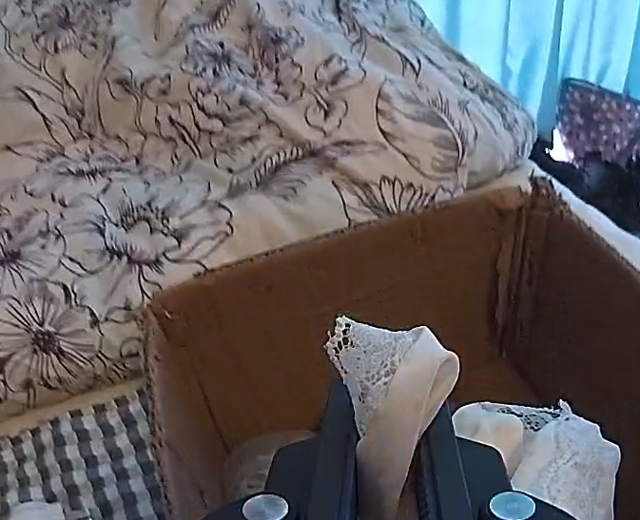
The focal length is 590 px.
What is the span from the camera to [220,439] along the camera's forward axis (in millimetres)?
323

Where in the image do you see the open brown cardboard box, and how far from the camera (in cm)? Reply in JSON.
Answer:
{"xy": [595, 290], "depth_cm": 28.4}

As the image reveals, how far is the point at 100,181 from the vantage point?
46.4cm

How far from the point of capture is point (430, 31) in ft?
2.045

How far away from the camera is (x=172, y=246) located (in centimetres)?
42.5

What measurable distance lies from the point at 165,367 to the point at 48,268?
8.24 inches

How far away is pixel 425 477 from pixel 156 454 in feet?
0.482

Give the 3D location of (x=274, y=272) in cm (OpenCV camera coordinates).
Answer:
(-2.2, 0.6, 28.7)

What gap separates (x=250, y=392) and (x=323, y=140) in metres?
0.220

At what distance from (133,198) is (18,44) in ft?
0.863

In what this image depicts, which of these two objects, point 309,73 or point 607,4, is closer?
point 309,73

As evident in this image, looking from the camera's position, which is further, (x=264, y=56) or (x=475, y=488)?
(x=264, y=56)

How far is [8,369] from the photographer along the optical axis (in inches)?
14.92

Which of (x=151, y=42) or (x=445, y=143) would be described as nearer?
(x=445, y=143)

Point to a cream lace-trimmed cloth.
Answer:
(395,403)

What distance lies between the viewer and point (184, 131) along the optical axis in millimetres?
486

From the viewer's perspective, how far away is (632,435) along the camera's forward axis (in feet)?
0.917

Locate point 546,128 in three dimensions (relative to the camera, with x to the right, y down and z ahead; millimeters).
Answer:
(709, -416, 1724)

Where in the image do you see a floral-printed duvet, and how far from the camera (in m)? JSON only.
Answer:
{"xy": [25, 184], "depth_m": 0.469}

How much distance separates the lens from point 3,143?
0.500m
